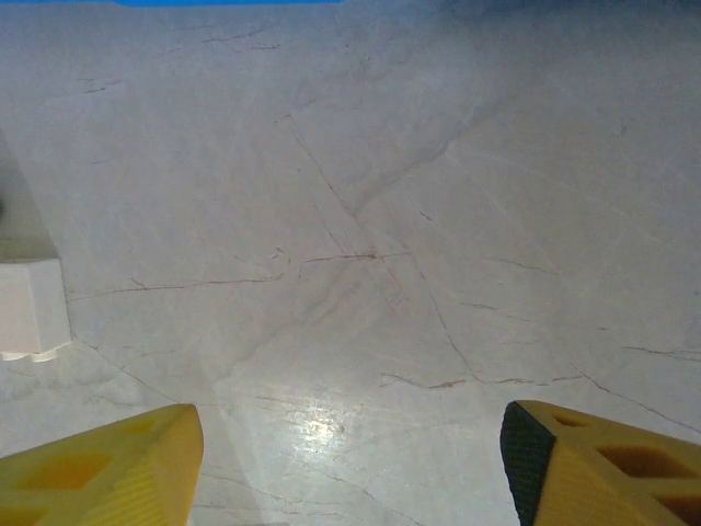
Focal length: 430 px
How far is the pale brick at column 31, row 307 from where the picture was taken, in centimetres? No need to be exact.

Maybe 17 cm.

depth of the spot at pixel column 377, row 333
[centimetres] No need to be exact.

I'd estimate 16 cm.

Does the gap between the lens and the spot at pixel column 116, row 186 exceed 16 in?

No

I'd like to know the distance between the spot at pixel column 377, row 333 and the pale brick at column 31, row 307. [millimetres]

Around 140 mm.

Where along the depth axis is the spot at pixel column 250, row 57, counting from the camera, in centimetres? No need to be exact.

The spot at pixel column 250, row 57 sits about 15 cm away.

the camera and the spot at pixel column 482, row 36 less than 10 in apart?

Yes

